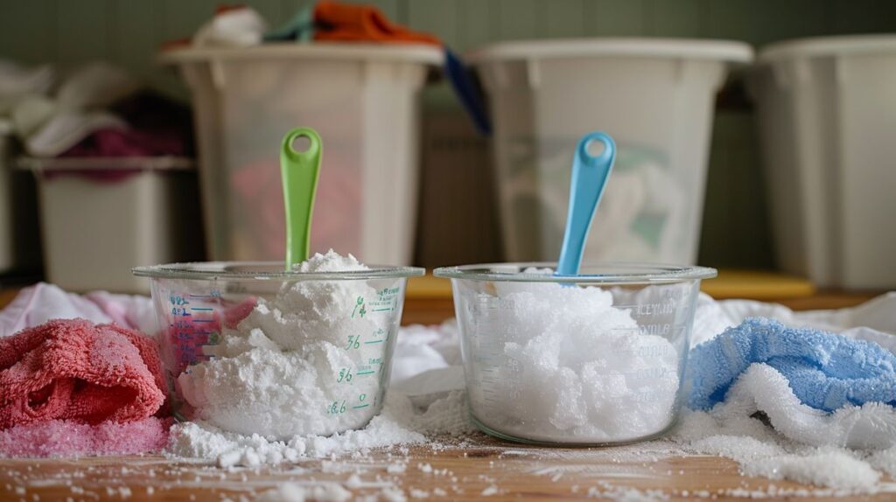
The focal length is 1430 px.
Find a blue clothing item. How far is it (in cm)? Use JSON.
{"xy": [467, 92], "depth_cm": 146.4}
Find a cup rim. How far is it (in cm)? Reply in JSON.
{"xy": [268, 272], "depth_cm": 78.5}
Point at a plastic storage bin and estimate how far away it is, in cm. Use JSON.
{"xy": [621, 108], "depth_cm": 136.7}
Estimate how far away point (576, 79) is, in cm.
136.7
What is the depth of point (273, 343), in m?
0.779
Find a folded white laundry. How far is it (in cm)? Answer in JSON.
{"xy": [232, 30], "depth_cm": 137.4}
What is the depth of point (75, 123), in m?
1.425
